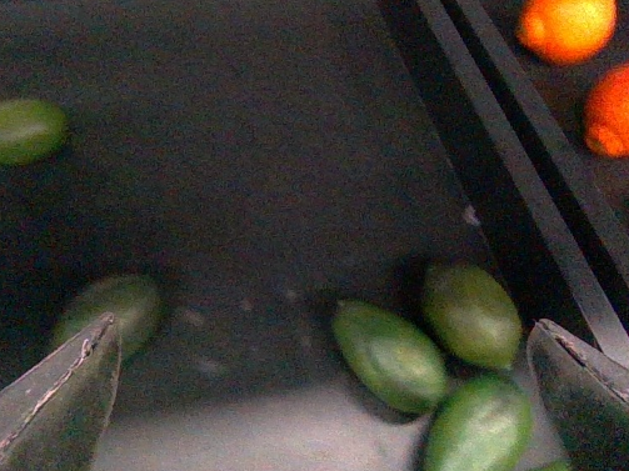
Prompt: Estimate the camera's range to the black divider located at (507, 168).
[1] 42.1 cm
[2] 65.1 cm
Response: [1] 42.1 cm

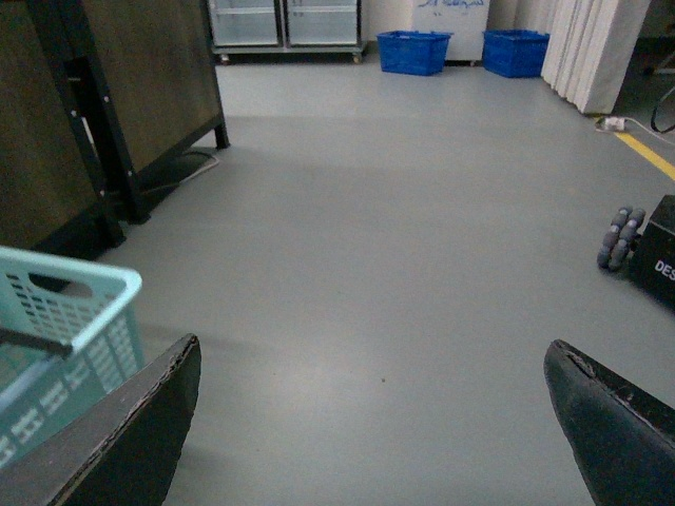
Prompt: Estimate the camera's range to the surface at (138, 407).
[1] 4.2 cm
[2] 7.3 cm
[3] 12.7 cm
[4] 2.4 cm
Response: [2] 7.3 cm

